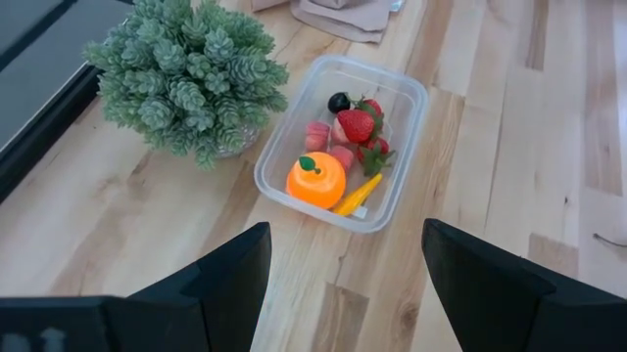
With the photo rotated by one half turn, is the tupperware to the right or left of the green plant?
left
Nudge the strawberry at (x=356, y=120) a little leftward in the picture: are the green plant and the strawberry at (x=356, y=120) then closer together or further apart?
closer together
